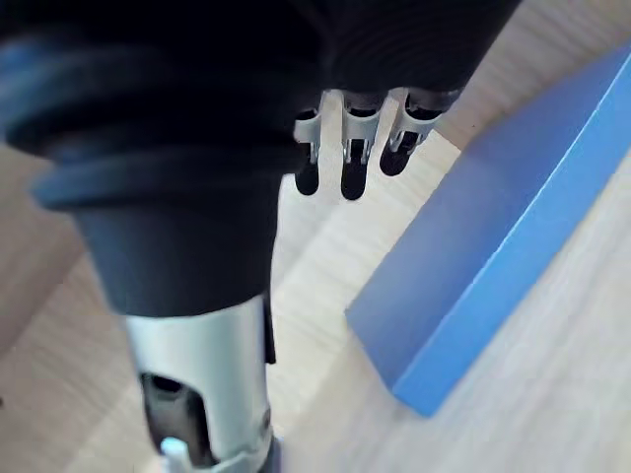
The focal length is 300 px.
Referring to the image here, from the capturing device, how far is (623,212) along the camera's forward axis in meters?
0.191

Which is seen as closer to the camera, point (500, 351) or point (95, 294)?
point (500, 351)

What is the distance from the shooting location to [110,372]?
0.398 meters

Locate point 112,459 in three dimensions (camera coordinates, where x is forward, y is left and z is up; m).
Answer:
(0.402, 0.267, -0.290)

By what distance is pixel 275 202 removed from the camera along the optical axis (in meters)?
0.067

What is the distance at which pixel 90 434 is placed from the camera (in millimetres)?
395

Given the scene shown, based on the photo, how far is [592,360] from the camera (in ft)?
0.528

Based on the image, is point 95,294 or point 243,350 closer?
point 243,350

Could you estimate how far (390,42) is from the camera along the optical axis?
63 mm

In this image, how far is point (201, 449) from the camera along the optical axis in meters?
0.070

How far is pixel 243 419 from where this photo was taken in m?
0.072

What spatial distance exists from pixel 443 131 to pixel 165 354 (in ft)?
1.611

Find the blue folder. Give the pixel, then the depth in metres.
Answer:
(503, 247), 0.225 metres

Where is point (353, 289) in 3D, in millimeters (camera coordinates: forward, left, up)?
(456, -71, -63)

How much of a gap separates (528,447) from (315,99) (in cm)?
21.4

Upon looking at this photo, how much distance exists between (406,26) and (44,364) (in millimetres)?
523

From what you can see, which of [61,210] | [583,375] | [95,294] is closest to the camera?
[61,210]

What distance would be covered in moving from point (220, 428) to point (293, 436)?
16.57 inches
